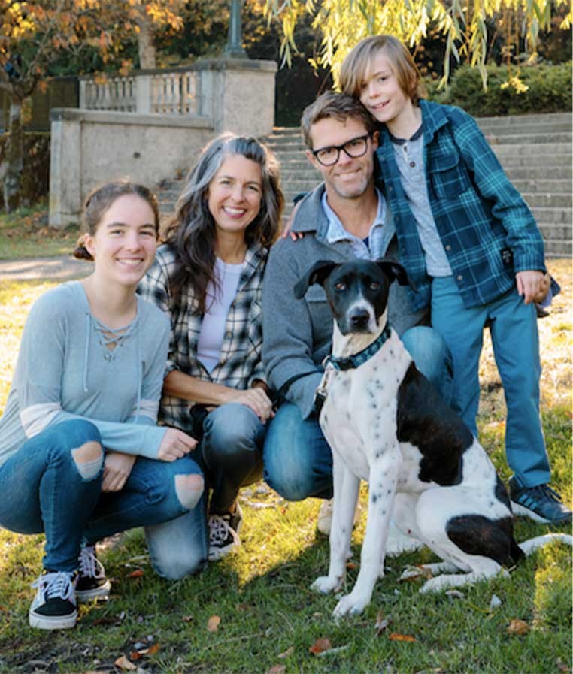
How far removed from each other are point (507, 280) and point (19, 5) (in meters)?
13.8

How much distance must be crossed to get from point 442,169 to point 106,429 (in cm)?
180

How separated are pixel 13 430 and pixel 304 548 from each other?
4.40 feet

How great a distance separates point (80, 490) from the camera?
10.6 feet

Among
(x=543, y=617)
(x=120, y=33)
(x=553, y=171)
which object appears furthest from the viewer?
(x=120, y=33)

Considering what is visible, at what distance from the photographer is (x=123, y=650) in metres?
3.13

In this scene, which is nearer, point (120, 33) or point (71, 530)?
point (71, 530)

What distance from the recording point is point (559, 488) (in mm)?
4332

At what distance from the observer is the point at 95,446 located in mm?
3242

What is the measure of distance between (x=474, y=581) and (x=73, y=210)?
42.9 ft

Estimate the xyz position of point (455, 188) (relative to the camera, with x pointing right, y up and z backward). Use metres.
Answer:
(0.73, 0.64, -3.88)

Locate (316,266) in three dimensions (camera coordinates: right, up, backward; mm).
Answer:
(111, 265, -3359)

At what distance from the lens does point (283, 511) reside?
4.39 metres

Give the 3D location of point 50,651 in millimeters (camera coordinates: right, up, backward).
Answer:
(-826, -1104, -3143)

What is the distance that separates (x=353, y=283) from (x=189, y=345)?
959 mm

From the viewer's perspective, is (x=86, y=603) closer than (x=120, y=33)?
Yes

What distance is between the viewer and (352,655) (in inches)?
115

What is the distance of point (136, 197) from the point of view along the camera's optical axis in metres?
3.56

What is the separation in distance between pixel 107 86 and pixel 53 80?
5289 millimetres

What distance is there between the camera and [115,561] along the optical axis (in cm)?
393

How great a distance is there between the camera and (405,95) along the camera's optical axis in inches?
151

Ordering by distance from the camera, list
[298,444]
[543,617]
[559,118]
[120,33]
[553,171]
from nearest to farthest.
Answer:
[543,617] → [298,444] → [553,171] → [559,118] → [120,33]

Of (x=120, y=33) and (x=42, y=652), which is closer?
(x=42, y=652)
